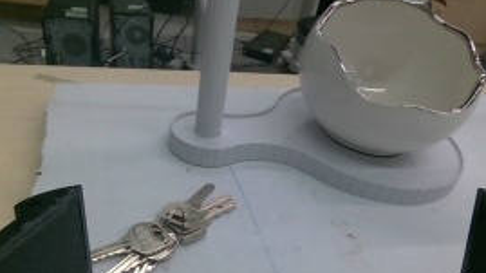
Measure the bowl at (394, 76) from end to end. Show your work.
Real size ≈ 13.0 cm
Endpoints: (318, 18), (454, 130)
Apparent size = sqrt((454 - 318)^2 + (130 - 18)^2) = 176 px
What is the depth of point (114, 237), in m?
0.223
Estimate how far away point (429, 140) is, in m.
0.280
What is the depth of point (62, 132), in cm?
29.5
